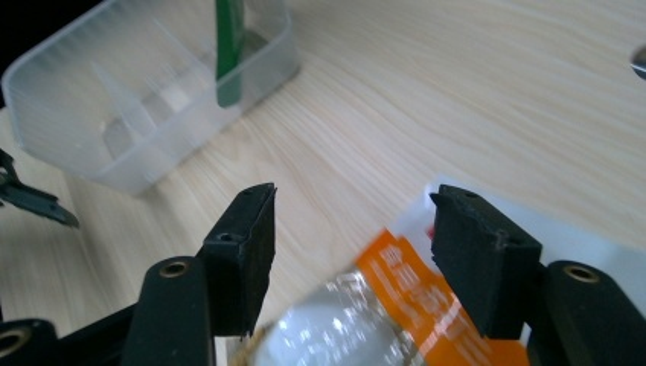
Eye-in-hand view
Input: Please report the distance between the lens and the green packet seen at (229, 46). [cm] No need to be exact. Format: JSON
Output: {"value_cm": 27}
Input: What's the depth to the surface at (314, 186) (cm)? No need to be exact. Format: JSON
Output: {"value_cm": 27}
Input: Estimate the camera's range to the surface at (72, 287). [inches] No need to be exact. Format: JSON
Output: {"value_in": 11}
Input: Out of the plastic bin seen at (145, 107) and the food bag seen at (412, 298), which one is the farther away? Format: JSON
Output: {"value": "plastic bin"}
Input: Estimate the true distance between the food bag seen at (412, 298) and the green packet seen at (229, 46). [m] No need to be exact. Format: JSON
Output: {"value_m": 0.23}
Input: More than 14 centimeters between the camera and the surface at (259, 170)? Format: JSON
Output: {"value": true}
